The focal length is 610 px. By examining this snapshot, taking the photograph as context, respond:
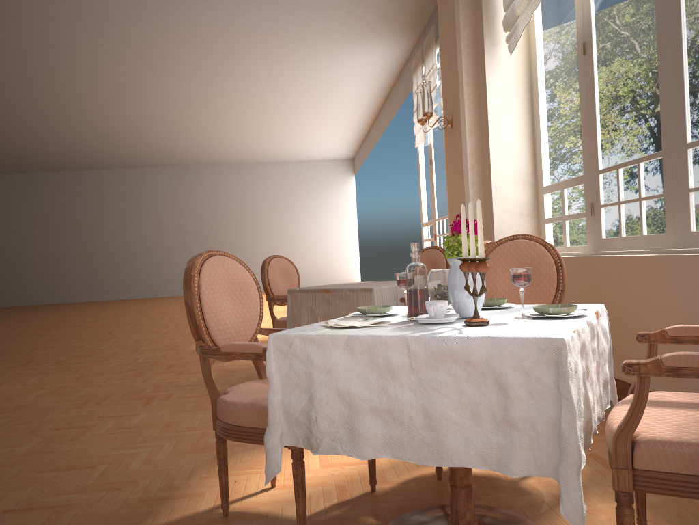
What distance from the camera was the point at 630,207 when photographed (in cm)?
336

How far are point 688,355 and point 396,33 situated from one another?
807cm

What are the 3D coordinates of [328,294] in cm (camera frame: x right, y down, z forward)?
(-14, 16, 403)

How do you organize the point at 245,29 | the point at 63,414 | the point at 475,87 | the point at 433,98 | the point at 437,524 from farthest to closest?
the point at 245,29
the point at 433,98
the point at 475,87
the point at 63,414
the point at 437,524

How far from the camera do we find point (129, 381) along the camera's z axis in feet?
15.6

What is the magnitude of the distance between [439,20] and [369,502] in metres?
4.34

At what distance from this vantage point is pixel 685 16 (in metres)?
2.81

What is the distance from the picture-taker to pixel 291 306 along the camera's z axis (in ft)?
13.9

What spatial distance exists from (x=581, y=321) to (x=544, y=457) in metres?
0.39

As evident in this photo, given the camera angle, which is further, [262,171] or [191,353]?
[262,171]

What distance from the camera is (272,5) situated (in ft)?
24.2

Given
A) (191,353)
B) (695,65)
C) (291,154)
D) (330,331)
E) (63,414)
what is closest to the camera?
(330,331)

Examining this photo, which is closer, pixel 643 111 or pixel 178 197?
pixel 643 111

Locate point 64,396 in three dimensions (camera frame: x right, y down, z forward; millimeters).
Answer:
(-2037, 906, 4326)

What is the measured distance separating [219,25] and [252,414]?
718 cm

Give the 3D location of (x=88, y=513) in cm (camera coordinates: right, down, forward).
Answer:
(-95, 88, 220)

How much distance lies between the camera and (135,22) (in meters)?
7.66

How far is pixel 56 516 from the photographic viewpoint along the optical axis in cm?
219

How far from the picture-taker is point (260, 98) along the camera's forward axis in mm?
11554

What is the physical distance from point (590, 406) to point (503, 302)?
22.0 inches

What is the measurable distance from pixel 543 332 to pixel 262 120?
12678 millimetres

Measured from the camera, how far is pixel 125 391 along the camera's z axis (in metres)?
4.39

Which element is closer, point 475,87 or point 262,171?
point 475,87
